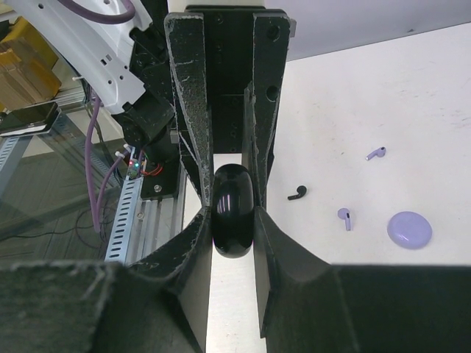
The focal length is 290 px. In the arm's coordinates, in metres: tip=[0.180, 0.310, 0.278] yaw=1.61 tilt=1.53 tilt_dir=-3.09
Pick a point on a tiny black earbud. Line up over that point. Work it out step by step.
Tiny black earbud: at (302, 189)
Going straight down, the gripper lands at: (233, 212)
Offset right in the image ≈ 0.049 m
Offset up in the image ≈ 0.175 m
Image right, in the arm's axes = (cos(yaw), sin(yaw)) = (cos(1.61), sin(1.61)) = (-0.039, 0.999)
Image up, in the arm's axes = (-sin(yaw), cos(yaw)) = (-0.999, -0.039)
Move = offset right × image right + offset up × image up = 0.049 × (-0.039, 0.999) + 0.175 × (-0.999, -0.039) = (-0.177, 0.042) m
Goal = tip + move = (0.180, 0.310) + (-0.177, 0.042) = (0.003, 0.352) m
Length of the move = √((-0.177)² + 0.042²) = 0.182 m
Lined up already (within 0.02 m)? 0.182 ≥ 0.02, so no
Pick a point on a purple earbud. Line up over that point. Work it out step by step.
Purple earbud: at (380, 152)
Going straight down, the gripper lands at: (233, 212)
Offset right in the image ≈ 0.177 m
Offset up in the image ≈ 0.227 m
Image right, in the arm's axes = (cos(yaw), sin(yaw)) = (cos(1.61), sin(1.61)) = (-0.039, 0.999)
Image up, in the arm's axes = (-sin(yaw), cos(yaw)) = (-0.999, -0.039)
Move = offset right × image right + offset up × image up = 0.177 × (-0.039, 0.999) + 0.227 × (-0.999, -0.039) = (-0.234, 0.168) m
Goal = tip + move = (0.180, 0.310) + (-0.234, 0.168) = (-0.054, 0.478) m
Length of the move = √((-0.234)² + 0.168²) = 0.288 m
Lined up already (within 0.02 m)? 0.288 ≥ 0.02, so no
